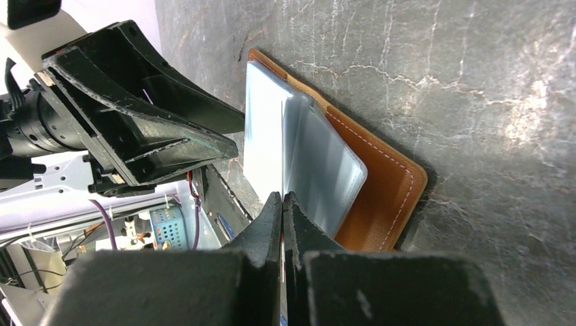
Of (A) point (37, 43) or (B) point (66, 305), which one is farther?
(A) point (37, 43)

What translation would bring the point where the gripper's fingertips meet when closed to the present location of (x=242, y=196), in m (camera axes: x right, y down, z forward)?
(-0.044, 0.017, 0.159)

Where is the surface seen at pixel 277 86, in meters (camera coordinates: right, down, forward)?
(-0.005, -0.044, 0.165)

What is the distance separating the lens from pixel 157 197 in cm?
83.0

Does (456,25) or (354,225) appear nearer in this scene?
(456,25)

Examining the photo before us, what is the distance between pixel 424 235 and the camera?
0.11 meters

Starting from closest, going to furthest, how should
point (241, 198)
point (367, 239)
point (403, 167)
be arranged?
point (403, 167) < point (367, 239) < point (241, 198)

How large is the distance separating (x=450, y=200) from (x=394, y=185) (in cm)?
2.1

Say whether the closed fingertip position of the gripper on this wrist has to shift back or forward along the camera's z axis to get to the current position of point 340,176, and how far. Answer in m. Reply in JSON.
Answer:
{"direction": "back", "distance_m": 0.019}

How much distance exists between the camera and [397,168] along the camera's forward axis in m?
0.11

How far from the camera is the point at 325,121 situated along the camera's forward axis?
140 mm

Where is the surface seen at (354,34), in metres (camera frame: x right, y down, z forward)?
(0.029, -0.055, 0.124)

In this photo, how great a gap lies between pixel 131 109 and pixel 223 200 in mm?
214

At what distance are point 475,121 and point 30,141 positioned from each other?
29.5 centimetres

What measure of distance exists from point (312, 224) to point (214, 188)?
0.33 meters

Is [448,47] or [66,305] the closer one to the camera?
[66,305]

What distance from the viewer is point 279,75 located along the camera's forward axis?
18.1cm

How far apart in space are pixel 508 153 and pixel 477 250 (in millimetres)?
34

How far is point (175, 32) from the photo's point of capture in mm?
460

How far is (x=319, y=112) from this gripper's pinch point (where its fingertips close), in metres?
0.05

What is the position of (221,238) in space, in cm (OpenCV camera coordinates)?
(-9.2, 10.5, 41.3)

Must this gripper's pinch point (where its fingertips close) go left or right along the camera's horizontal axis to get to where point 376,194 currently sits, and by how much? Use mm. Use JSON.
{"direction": "right", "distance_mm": 40}

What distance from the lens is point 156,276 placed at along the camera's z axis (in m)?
0.03

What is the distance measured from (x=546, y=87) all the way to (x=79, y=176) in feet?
1.66

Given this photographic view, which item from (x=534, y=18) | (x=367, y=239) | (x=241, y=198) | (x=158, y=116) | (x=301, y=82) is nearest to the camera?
(x=534, y=18)

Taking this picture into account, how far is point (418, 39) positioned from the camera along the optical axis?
0.10m

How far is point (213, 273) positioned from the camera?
33mm
